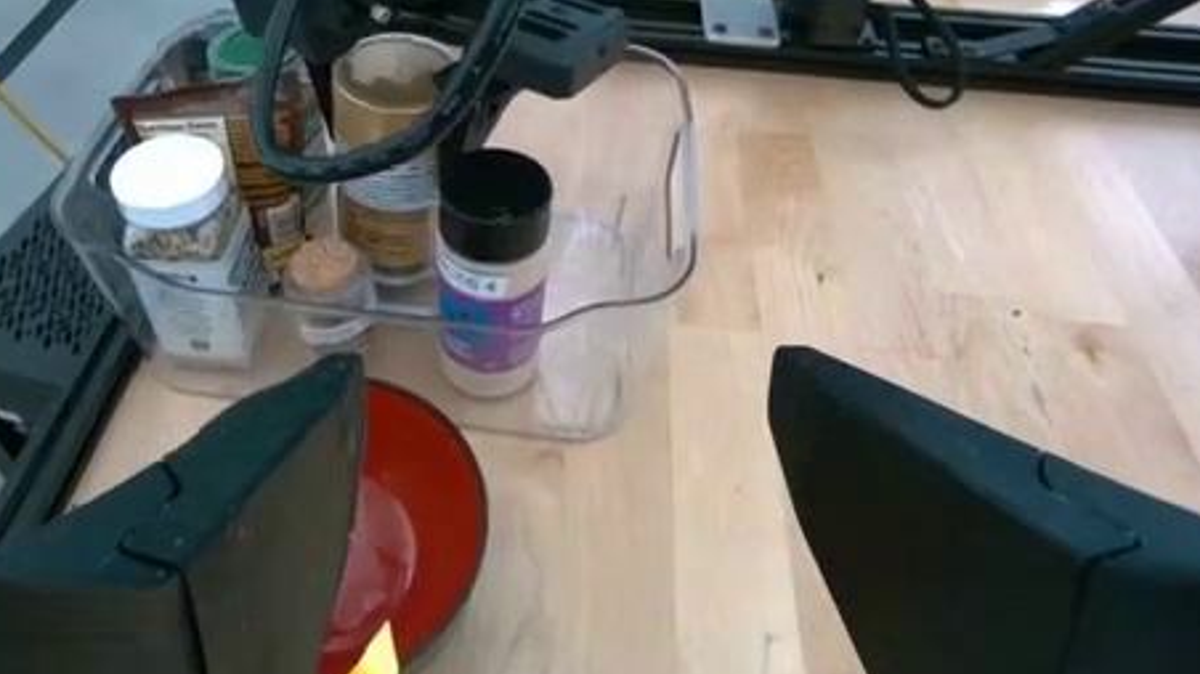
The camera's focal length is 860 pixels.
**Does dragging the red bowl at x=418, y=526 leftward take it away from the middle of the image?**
yes

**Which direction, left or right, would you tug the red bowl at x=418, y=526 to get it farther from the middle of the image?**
left

